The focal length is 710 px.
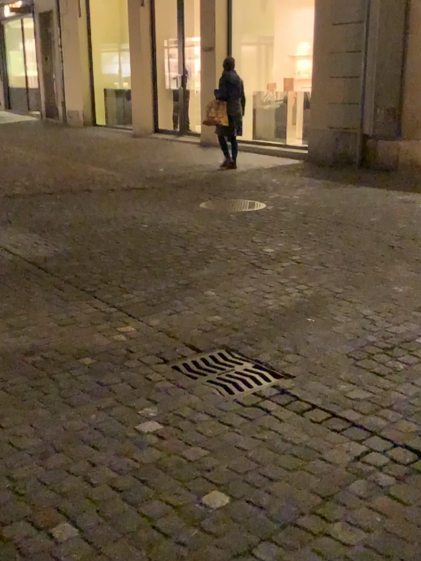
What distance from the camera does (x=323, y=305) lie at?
13.8 ft

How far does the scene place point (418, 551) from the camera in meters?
2.03

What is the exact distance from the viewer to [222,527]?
7.03ft

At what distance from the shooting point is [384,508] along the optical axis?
2.25 meters

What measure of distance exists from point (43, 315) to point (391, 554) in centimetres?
261

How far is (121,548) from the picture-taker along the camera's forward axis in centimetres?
204

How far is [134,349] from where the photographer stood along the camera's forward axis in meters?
3.63

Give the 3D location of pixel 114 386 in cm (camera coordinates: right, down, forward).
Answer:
(-43, 48, 319)

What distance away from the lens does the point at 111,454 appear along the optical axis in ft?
8.49

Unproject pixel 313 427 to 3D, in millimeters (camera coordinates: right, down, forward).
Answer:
(407, 579, 2802)

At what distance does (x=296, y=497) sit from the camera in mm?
2305

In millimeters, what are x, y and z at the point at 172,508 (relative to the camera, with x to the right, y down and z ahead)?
(-122, 721, 2247)

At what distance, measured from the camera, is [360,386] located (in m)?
3.16
